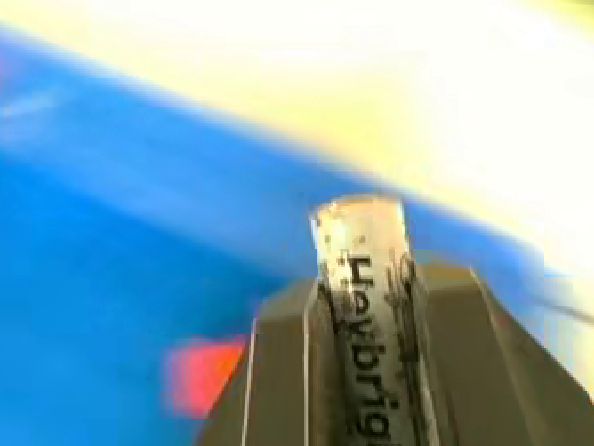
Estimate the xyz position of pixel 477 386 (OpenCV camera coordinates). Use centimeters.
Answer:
(1.8, 1.6, 6.8)

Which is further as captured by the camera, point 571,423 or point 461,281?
point 461,281

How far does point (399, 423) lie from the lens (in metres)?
0.093

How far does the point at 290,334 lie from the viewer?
0.082 m

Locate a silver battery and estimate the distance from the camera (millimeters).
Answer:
(358, 249), 93 millimeters

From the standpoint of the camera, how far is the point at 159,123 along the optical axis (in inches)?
9.83

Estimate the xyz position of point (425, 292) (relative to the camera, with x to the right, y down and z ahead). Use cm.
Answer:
(1.6, 0.9, 8.6)

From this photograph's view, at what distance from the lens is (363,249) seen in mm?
93

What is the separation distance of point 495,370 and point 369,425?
0.095 ft

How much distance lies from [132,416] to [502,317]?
0.160 m

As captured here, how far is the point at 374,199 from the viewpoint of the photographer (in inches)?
3.78

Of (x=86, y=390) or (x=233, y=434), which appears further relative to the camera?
(x=86, y=390)

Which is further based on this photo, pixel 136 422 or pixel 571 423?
pixel 136 422

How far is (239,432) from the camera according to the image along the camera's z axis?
68 millimetres

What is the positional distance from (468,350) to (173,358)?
16.1 cm

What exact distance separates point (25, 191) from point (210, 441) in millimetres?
197

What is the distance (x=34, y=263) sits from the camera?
234 mm

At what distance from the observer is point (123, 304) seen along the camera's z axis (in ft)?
0.749
